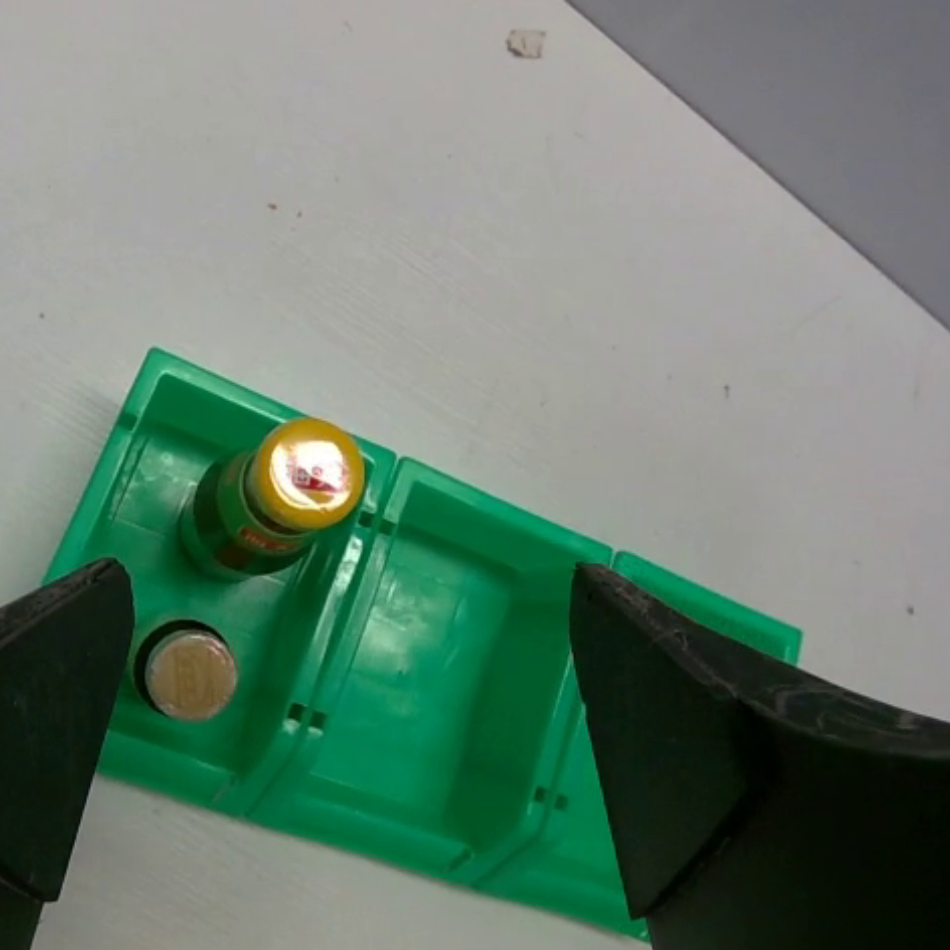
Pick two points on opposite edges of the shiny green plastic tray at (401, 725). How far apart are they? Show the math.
Actual span ~ 17.9 cm
Edges: (324, 841), (476, 490)
Span in the image = sqrt((476 - 324)**2 + (841 - 490)**2) = 382 px
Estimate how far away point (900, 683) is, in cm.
53.4
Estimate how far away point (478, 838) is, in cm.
38.3
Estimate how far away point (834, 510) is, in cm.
53.9
